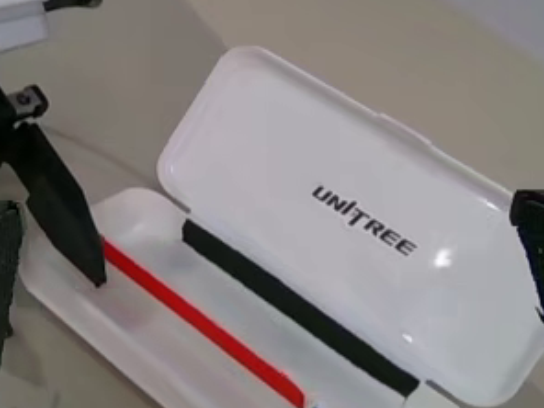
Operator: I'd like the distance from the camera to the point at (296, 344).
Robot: Approximately 32.9 centimetres.
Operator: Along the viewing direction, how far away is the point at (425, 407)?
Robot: Approximately 32.0 centimetres.
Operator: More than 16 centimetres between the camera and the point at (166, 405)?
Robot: Yep.
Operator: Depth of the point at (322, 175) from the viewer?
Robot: Approximately 30.6 centimetres.
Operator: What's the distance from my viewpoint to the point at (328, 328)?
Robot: Approximately 30.6 centimetres.
